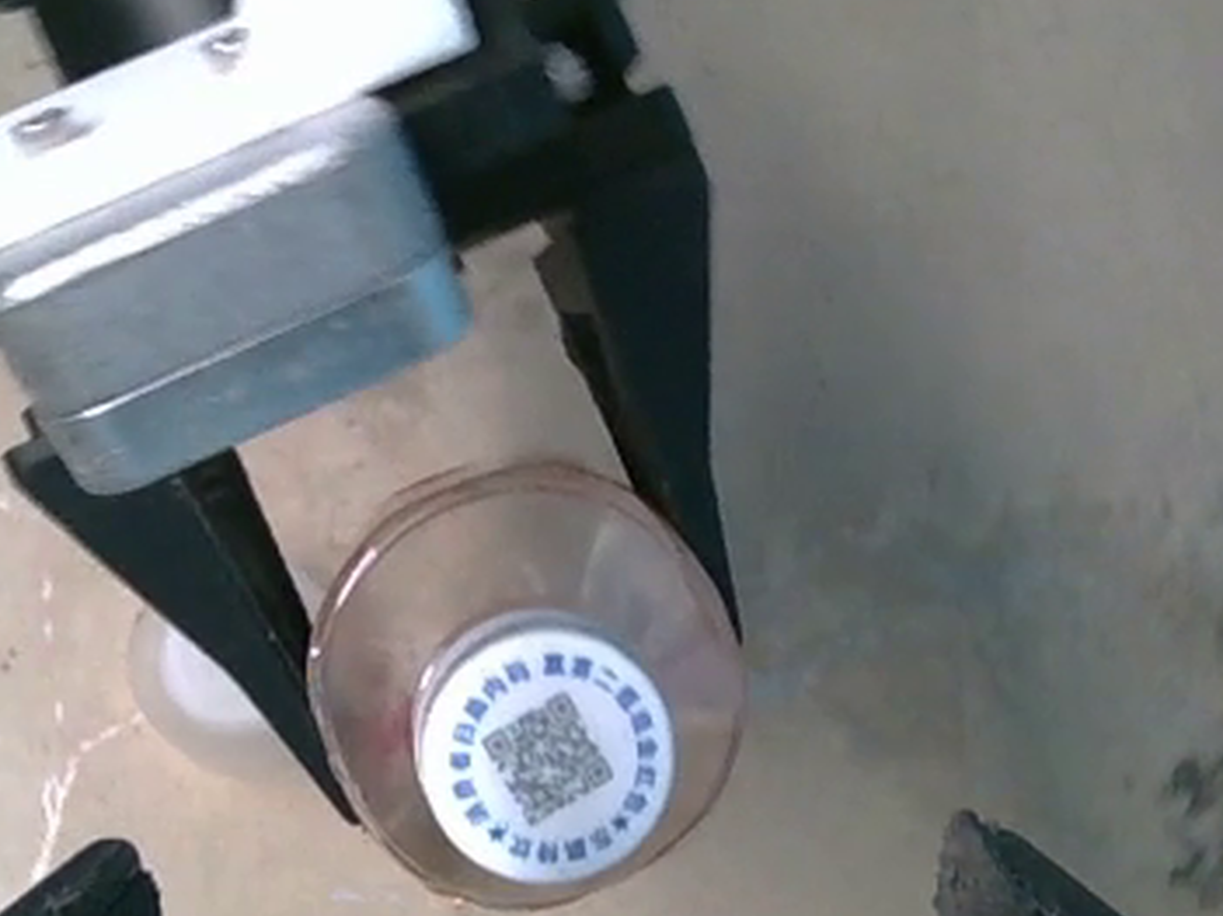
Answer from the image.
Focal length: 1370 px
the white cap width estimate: 0.029 m
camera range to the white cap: 0.154 m
